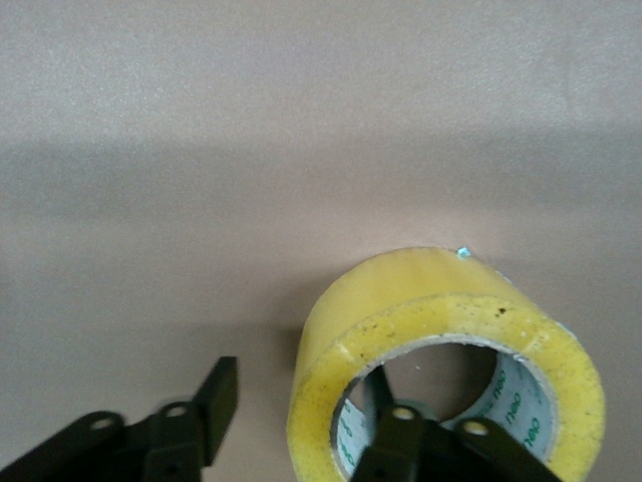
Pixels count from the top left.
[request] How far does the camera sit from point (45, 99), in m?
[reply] Its depth is about 0.148 metres.
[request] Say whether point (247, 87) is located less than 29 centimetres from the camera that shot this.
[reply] Yes.
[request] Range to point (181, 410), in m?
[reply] It's about 0.115 metres away.
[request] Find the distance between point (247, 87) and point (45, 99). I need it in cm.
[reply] Around 7.8 centimetres.
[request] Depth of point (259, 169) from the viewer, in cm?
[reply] 15.4 centimetres or so.
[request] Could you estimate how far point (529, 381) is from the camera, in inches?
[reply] It's 5.5 inches away.
